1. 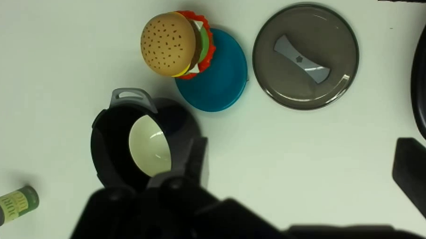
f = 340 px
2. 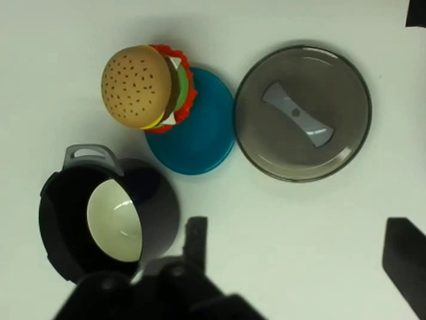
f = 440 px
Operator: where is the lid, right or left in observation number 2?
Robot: right
